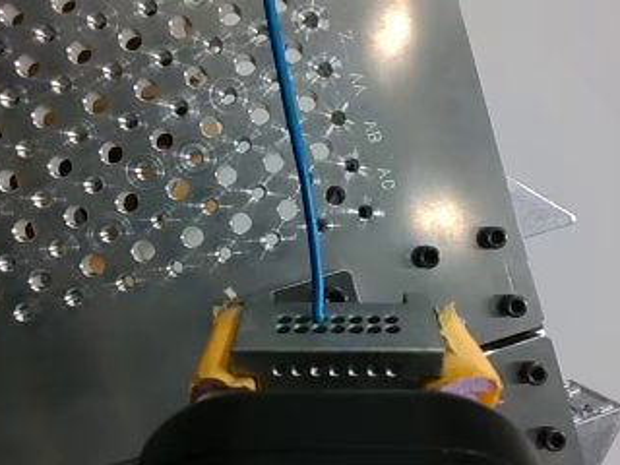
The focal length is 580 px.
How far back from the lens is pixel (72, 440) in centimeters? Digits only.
23

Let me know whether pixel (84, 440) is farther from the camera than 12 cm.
yes

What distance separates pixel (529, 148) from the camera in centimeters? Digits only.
26

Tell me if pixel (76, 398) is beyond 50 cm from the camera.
no

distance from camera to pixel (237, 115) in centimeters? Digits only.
24

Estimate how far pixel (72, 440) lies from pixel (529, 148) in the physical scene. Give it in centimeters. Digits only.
23

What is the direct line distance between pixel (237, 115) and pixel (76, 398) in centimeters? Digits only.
13

